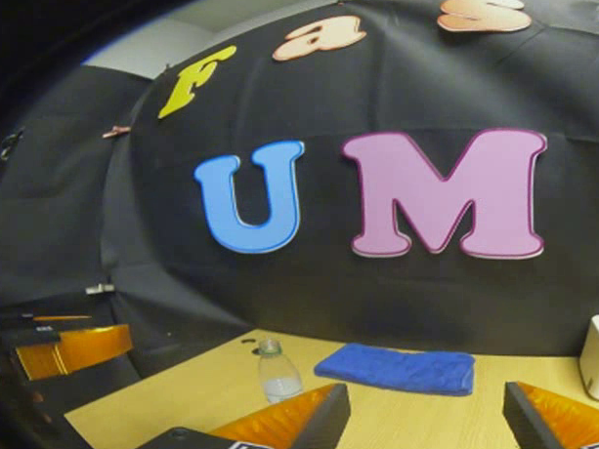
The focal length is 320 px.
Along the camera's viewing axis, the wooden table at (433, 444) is 35.7 centimetres out.
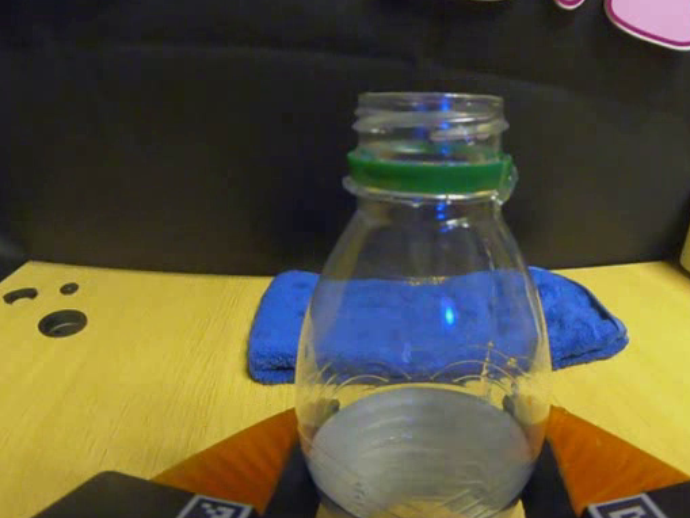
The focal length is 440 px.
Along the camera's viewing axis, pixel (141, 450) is 23.7 centimetres out.
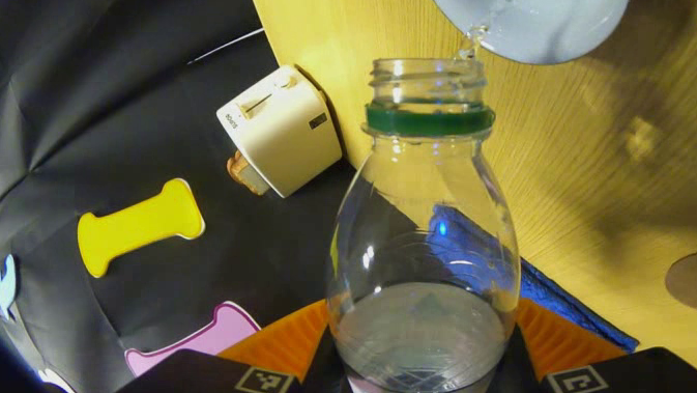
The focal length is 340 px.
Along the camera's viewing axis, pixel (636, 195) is 14.6 centimetres out.
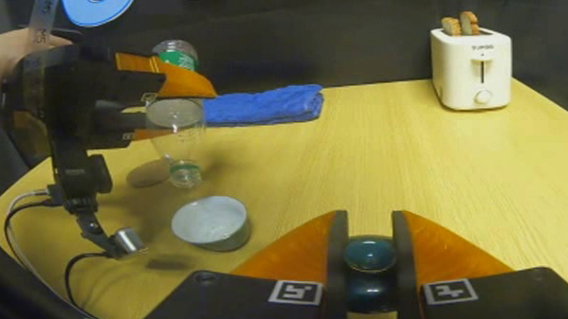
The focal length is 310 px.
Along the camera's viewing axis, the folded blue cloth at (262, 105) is 70.1 centimetres out.
